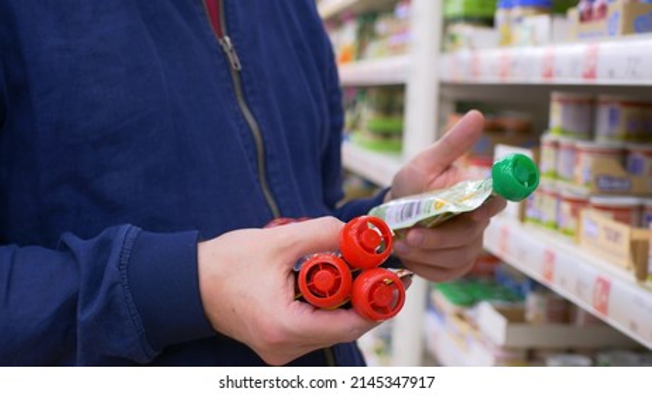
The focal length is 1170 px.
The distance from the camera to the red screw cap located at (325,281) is 720 millimetres.
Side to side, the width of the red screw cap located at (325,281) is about 33 millimetres.
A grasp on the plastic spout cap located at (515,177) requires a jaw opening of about 30 millimetres.
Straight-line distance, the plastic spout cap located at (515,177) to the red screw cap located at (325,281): 144 millimetres.
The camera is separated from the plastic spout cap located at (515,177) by 756 millimetres.
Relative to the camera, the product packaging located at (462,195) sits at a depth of 791 millimetres.
